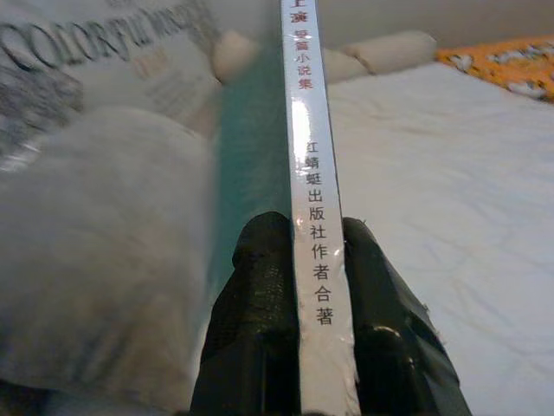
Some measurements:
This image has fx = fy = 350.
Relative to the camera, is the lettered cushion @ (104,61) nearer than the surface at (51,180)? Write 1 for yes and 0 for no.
0
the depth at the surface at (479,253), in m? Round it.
0.40 m
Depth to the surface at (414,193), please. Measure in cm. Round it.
52 cm
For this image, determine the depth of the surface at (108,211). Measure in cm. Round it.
31 cm
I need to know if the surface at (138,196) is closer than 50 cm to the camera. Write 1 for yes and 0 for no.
1
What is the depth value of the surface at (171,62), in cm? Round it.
85 cm
